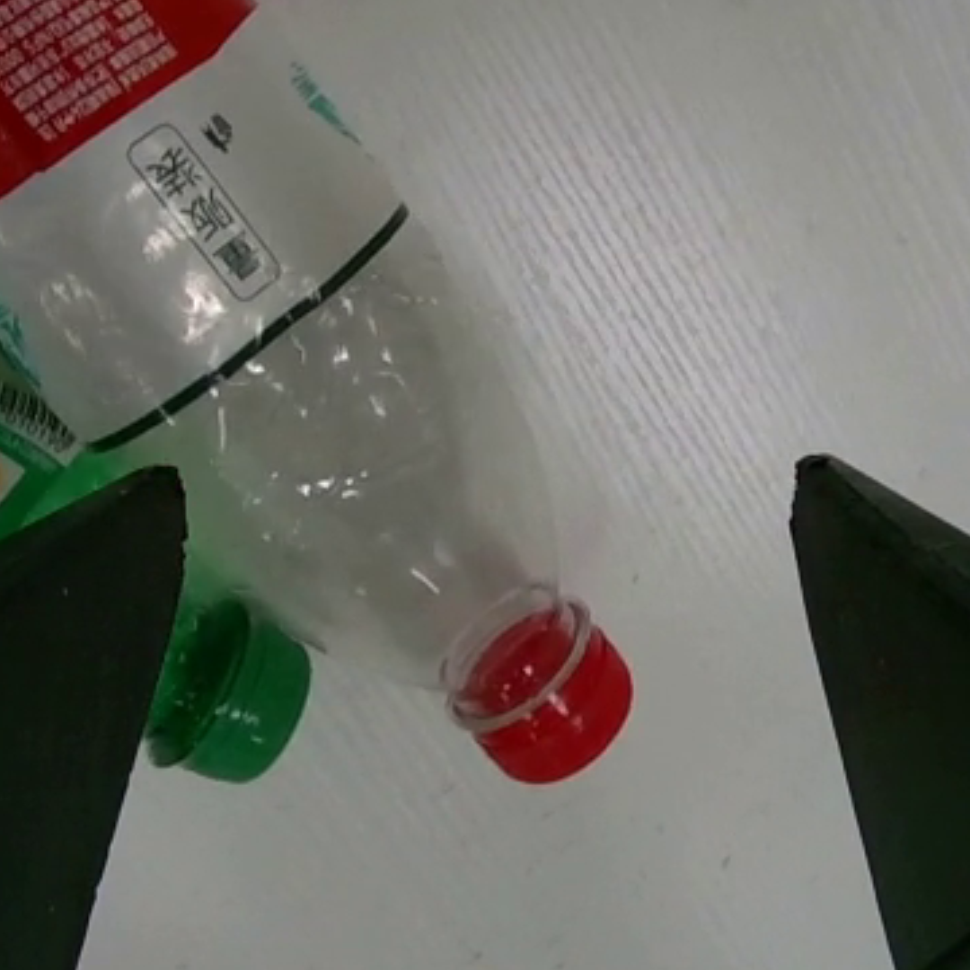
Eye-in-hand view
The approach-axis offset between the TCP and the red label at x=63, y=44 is 38 mm.
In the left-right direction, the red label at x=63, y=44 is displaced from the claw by 55 mm to the left.
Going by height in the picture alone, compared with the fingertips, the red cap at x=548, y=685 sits lower.
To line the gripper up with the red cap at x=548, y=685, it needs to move 10 mm to the right.
